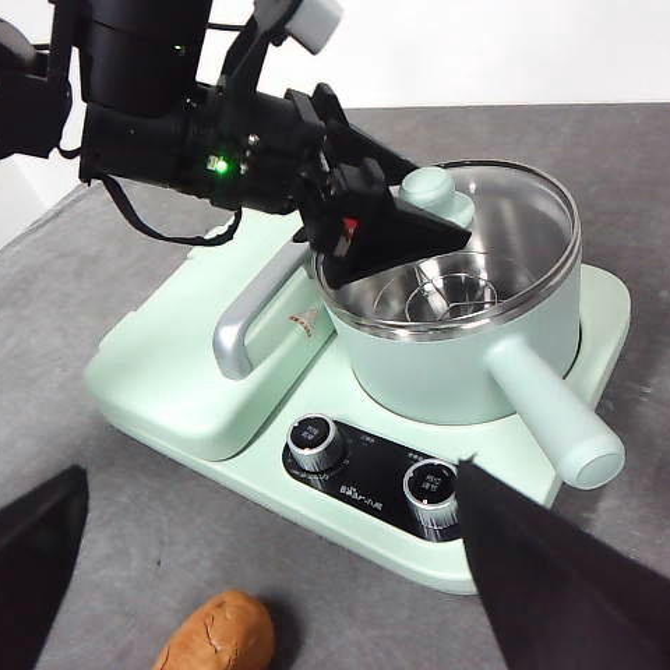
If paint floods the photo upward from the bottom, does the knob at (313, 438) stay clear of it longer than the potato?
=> yes
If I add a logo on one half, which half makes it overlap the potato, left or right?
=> left
